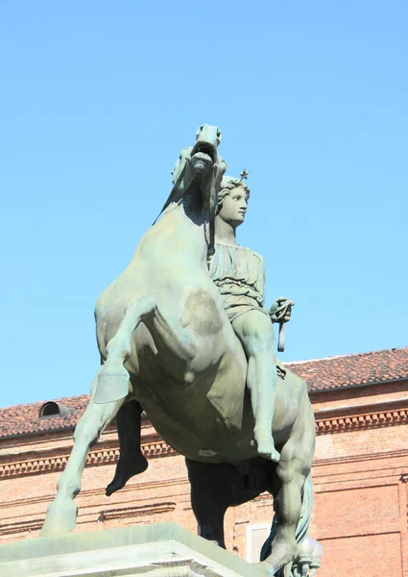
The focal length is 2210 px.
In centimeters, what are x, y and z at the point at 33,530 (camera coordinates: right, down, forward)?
(-309, 437, 3994)

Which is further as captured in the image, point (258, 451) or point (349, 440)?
point (349, 440)

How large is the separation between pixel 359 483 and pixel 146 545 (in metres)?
28.0

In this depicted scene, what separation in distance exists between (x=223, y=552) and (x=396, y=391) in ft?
89.0

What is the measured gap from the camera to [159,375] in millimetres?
11610

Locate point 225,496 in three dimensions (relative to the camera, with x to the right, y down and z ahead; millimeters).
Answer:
(128, 1257, 13355)

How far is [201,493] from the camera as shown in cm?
1330

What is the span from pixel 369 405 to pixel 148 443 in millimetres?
4251

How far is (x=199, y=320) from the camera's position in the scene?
38.3ft

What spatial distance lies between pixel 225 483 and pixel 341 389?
24575 millimetres

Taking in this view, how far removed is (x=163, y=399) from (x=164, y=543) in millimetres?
1799

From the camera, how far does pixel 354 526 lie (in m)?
37.3

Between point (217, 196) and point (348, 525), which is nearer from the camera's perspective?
point (217, 196)

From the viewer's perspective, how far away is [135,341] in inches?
452

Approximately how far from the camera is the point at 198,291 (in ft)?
38.4

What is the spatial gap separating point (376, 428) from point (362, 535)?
1923 millimetres

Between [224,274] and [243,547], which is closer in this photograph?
[224,274]

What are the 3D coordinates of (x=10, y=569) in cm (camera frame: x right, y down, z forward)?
(-89, 129, 1013)

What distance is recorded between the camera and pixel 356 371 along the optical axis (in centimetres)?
3900

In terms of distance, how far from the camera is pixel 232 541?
1487 inches

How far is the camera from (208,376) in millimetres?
11845
